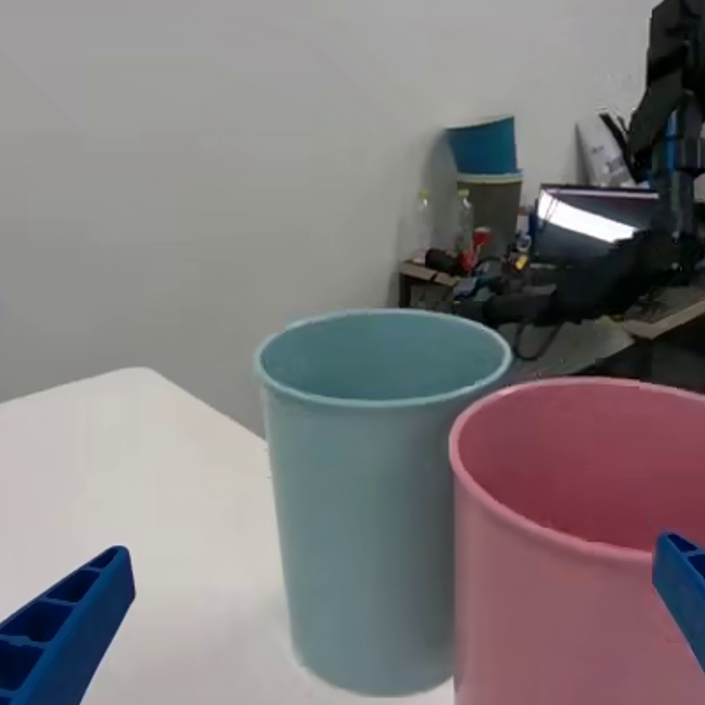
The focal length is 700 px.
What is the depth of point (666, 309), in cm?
159.6
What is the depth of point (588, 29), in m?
2.33
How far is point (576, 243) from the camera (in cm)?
187.4
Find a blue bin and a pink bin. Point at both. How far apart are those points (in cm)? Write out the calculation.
Blue bin: pixel (379, 500), depth ≈ 40.5 cm
Pink bin: pixel (619, 642), depth ≈ 27.1 cm
Difference across the image ≈ 10.0 cm
Depth difference = 40.5 - 27.1 = 13.4 cm
Total distance = sqrt(difference across the image^2 + depth difference^2) = sqrt(10.0^2 + 13.4^2) = 16.7 cm
